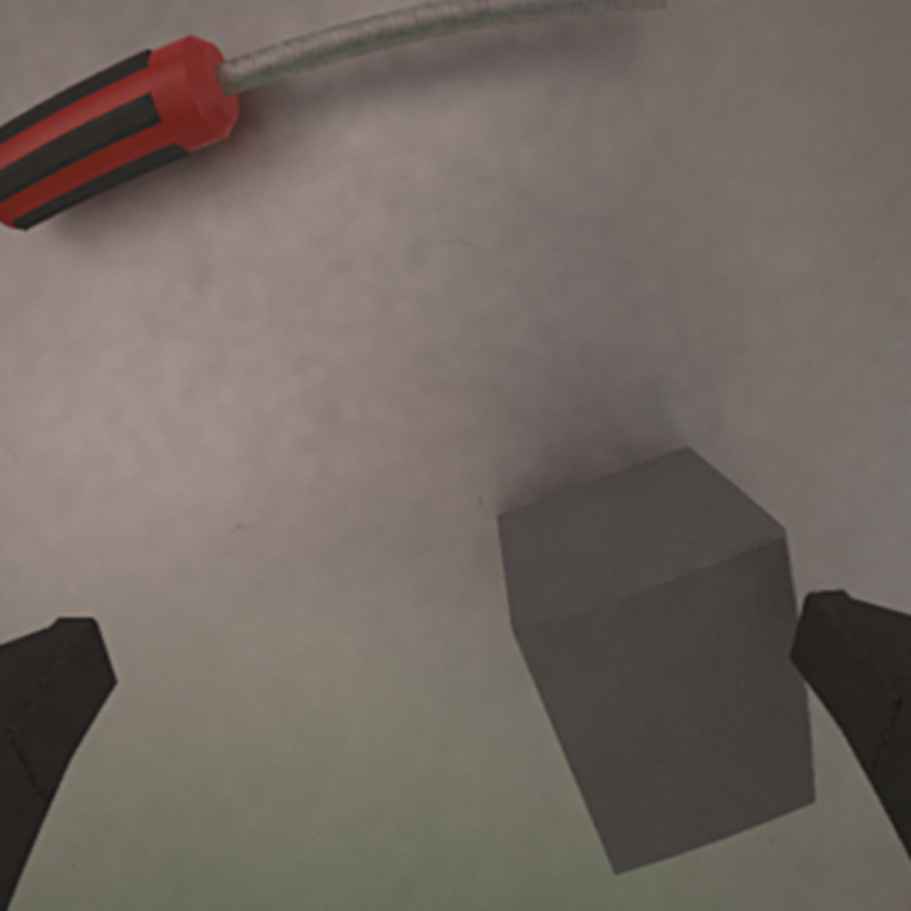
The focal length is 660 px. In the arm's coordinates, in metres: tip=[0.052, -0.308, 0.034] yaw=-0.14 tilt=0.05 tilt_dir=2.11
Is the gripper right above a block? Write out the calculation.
Block: at (664, 653)
Going straight down, the gripper lands at: (456, 503)
Error right in the image: about 0.033 m
Error up in the image: about -0.007 m
Image right, in the arm's axes = (cos(yaw), sin(yaw)) = (cos(-0.14), sin(-0.14)) = (0.990, -0.140)
Image up, in the arm's axes = (-sin(yaw), cos(yaw)) = (0.140, 0.990)
Move = error right * image right + error up * image up = 0.033 * (0.990, -0.140) + (-0.007) * (0.140, 0.990) = (0.032, -0.012) m
New position = tip + move = (0.052, -0.308) + (0.032, -0.012) = (0.084, -0.320) m
Distance to move = sqrt(0.032^2 + (-0.012)^2) = 0.034 m
Lined up (within 0.02 m)? 0.034 >= 0.02, so no
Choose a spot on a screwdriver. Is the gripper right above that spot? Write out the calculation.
Screwdriver: at (201, 105)
Going straight down, the gripper lands at: (456, 503)
Error right in the image: about -0.042 m
Error up in the image: about 0.084 m
Image right, in the arm's axes = (cos(yaw), sin(yaw)) = (cos(-0.14), sin(-0.14)) = (0.990, -0.140)
Image up, in the arm's axes = (-sin(yaw), cos(yaw)) = (0.140, 0.990)
Move = error right * image right + error up * image up = -0.042 * (0.990, -0.140) + 0.084 * (0.140, 0.990) = (-0.030, 0.089) m
New position = tip + move = (0.052, -0.308) + (-0.030, 0.089) = (0.022, -0.219) m
Distance to move = sqrt((-0.030)^2 + 0.089^2) = 0.094 m
Lined up (within 0.02 m)? 0.094 >= 0.02, so no
